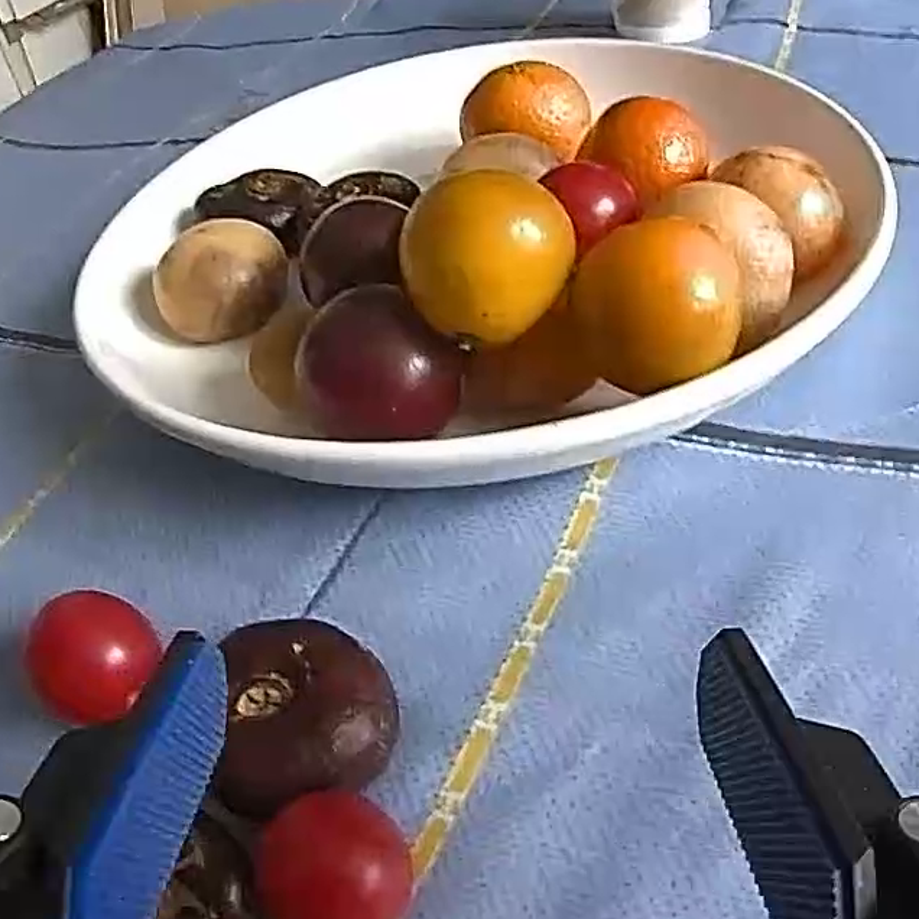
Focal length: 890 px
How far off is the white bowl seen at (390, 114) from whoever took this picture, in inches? 14.3 in
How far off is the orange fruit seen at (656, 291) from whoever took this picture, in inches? 6.9 in
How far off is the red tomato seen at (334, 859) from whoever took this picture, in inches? 5.2 in
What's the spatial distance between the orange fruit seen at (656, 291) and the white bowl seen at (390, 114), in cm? 22.5 cm
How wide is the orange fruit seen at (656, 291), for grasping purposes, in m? 0.035 m
